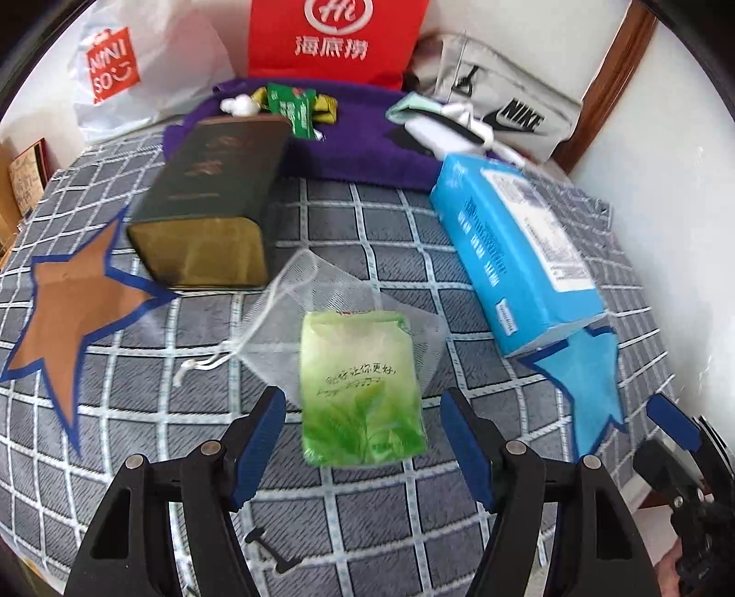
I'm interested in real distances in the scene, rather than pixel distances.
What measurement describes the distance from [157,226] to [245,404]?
0.330 ft

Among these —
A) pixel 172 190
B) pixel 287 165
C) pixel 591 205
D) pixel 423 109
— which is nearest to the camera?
pixel 172 190

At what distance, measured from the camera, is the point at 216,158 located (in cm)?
12.6

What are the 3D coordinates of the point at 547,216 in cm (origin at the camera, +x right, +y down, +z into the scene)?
(14.8, -8.3, 18.1)

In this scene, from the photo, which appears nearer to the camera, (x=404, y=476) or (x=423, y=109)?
(x=404, y=476)

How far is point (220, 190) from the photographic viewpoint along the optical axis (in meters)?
0.115

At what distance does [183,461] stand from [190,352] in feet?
0.298

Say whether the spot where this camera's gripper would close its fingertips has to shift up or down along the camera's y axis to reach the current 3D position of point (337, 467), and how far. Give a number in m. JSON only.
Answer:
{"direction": "down", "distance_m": 0.039}

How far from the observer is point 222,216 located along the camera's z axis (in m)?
0.109

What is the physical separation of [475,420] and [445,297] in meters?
0.118

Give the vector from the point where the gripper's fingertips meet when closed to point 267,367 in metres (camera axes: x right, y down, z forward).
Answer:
(-0.051, -0.009, 0.012)

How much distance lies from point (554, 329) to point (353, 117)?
0.326 m

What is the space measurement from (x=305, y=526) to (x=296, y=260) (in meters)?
0.148

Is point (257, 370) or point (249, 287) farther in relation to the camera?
point (249, 287)

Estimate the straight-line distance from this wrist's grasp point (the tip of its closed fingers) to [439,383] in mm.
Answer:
54

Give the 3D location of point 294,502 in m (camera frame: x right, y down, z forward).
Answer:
(-0.034, 0.090, 0.115)

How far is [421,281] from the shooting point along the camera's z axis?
0.633 ft

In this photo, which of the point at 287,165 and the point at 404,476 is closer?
the point at 404,476

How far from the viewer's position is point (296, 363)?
0.484 ft

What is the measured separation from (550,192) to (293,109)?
39.0 centimetres

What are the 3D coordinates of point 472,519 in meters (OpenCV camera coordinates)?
(0.064, 0.117, 0.126)

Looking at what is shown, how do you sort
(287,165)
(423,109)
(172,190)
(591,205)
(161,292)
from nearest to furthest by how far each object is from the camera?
(172,190) < (161,292) < (287,165) < (423,109) < (591,205)

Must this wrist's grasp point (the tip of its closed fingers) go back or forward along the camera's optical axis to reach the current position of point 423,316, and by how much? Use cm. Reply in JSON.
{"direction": "forward", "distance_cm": 4.9}

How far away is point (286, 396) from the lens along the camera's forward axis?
0.139 meters

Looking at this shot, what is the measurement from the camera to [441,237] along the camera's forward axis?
222 millimetres

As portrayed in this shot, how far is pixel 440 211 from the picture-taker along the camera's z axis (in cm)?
22.5

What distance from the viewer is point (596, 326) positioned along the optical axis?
214mm
